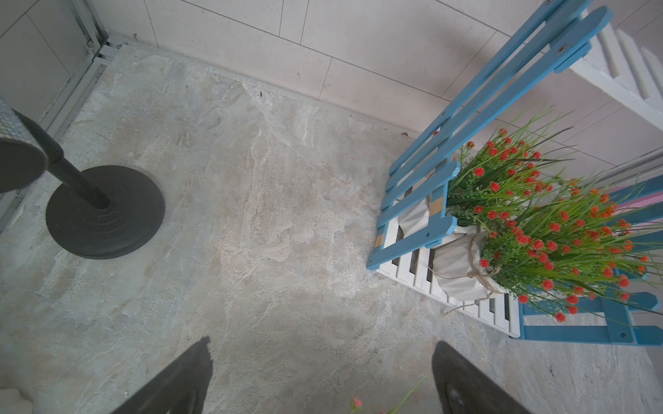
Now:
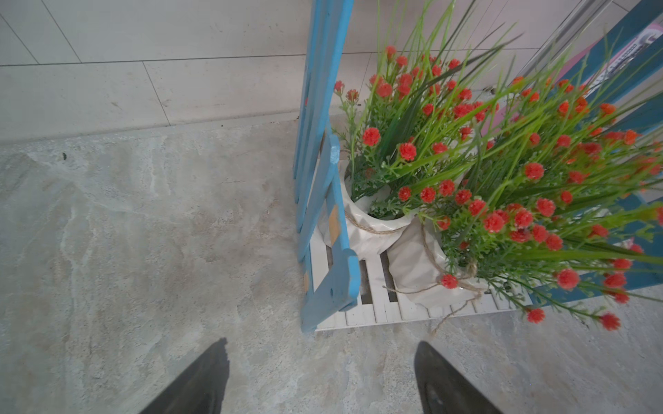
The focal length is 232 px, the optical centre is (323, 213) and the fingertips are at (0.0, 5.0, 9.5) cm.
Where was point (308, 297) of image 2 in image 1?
[378, 249]
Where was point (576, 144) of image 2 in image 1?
[587, 228]
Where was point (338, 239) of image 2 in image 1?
[438, 213]
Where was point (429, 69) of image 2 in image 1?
[523, 152]
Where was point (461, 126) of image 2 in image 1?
[525, 188]
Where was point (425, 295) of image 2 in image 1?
[453, 283]
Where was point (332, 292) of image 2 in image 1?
[428, 235]
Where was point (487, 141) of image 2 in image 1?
[537, 205]
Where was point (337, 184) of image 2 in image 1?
[445, 187]
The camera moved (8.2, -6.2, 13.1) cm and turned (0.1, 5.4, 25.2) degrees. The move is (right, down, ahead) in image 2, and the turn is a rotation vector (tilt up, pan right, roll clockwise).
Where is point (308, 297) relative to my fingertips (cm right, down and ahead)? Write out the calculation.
In image 1: (378, 249)
Lens distortion: small
Corrected for the turn = (378, 249) rotated by (-0.1, -5.4, -25.2) degrees = (366, 227)
Shift in y = 227 - 297 = -70 px
Pixels from centre = 227 - 213 = 14 px
Depth = (focal length × move down - pixels from centre × move ahead) / shift = (232 × (-6.2) - 14 × 13.1) / (-70) = (-1438.4 - 183.4) / (-70) = -1621.8 / (-70) = 23.2 cm
Right of the camera ≈ -1.6 cm
Down from the camera ≈ 7.8 cm
From the fingertips = (right, down, depth) - fingertips = (-1.6, 7.8, 23.2) - (0.0, 5.0, 9.5) = (-1.6, 2.8, 13.7) cm
Between the fingers? no
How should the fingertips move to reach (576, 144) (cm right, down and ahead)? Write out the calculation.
In image 1: (587, 228)
Lens distortion: small
Corrected for the turn = (587, 228) rotated by (-0.1, -5.4, -25.2) degrees = (526, 128)
Shift in x = 526 - 576 = -50 px
Pixels from centre = 526 - 323 = 203 px
Depth = (focal length × move right - pixels from centre × move ahead) / shift = (232 × 8.2 - 203 × 13.1) / (-50) = (1902.4 - 2659.3) / (-50) = -756.9 / (-50) = 15.1 cm
Right of the camera ≈ 16.5 cm
Down from the camera ≈ -4.3 cm
From the fingertips = (right, down, depth) - fingertips = (16.5, -4.3, 15.1) - (0.0, 5.0, 9.5) = (16.5, -9.3, 5.6) cm
Between the fingers? no
